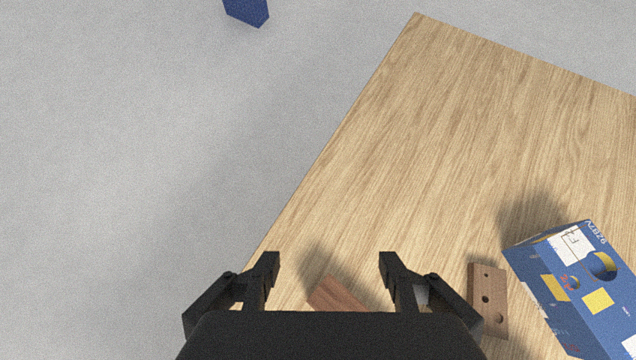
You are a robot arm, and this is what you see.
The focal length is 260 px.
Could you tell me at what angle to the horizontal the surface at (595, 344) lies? approximately 89 degrees
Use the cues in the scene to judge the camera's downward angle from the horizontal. approximately 68 degrees
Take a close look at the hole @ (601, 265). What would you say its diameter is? approximately 4 centimetres
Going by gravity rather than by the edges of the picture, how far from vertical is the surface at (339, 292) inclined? approximately 90 degrees
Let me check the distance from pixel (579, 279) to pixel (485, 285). approximately 10 centimetres
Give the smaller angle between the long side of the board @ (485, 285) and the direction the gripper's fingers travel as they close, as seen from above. approximately 77 degrees
